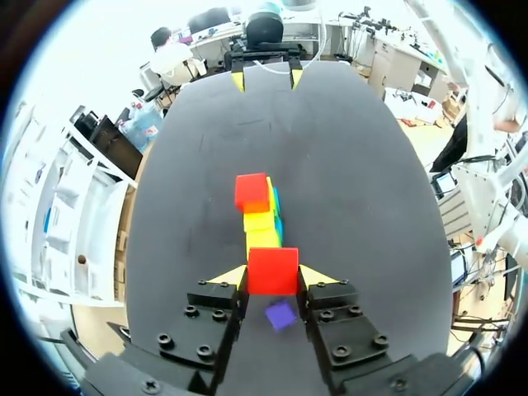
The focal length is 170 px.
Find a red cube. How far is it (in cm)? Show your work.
Pixel: (272, 269)
Endpoints: (247, 271), (298, 271)
Span in the image = 298 − 247 = 51 px
Physical span ≈ 3.1 cm
Distance = focal length × physical span / span in the image = 170 × 3.1 / 51 = 10.3 cm
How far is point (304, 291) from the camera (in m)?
0.082
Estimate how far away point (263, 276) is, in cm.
9.8
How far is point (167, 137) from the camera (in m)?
0.401
